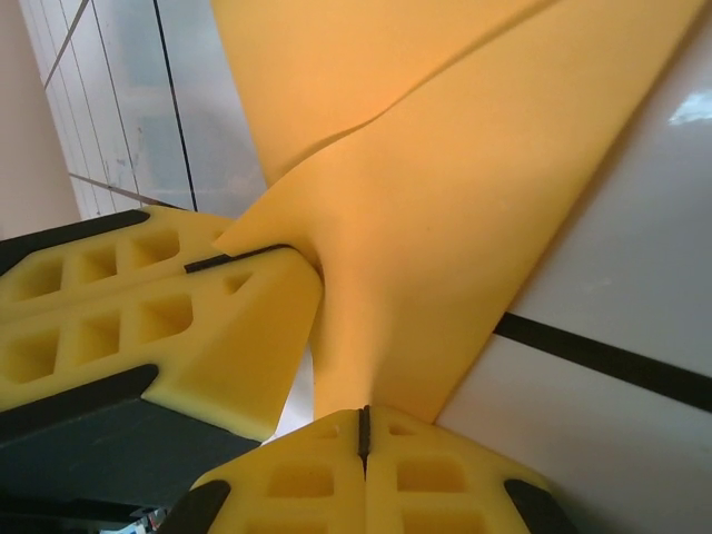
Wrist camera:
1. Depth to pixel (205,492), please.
0.061 metres
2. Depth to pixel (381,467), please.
0.066 metres
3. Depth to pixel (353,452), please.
0.071 metres
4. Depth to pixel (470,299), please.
0.065 metres
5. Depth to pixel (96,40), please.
0.228 metres
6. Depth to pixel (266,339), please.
0.086 metres
